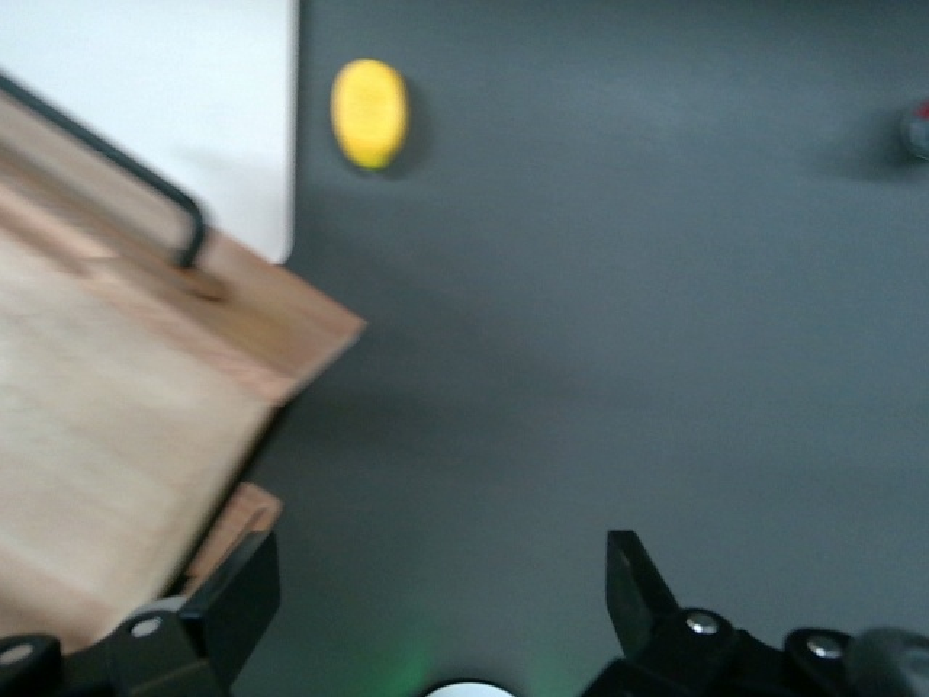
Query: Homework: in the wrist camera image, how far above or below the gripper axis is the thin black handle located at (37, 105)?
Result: up: 15.0 centimetres
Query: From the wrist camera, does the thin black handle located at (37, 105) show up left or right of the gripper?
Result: left
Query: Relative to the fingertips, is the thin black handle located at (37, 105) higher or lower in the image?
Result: higher
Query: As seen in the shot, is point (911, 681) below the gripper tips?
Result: yes
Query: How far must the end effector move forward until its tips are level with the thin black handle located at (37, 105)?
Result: about 11.4 centimetres
